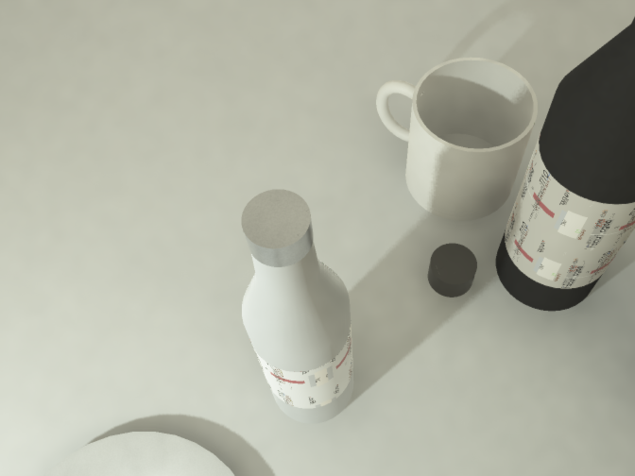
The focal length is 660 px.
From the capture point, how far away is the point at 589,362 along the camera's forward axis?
1.569 feet

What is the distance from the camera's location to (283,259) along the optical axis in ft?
0.934

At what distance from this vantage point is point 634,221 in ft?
1.297

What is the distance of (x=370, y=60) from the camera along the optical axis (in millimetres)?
638

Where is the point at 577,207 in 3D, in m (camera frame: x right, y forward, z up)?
(0.151, 0.382, 0.018)

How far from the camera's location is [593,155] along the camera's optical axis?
0.343 metres

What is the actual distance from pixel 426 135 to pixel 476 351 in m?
0.163

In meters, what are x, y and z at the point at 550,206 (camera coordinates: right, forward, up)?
(0.141, 0.399, 0.019)

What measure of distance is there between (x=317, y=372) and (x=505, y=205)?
0.255 meters

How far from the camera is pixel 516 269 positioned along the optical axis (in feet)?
1.571

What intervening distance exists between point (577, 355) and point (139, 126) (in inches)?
16.75

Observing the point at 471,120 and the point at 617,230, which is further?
the point at 471,120

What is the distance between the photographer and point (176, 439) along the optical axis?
45.4 cm

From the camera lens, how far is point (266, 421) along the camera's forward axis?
47.1cm

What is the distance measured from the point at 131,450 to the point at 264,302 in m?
0.198
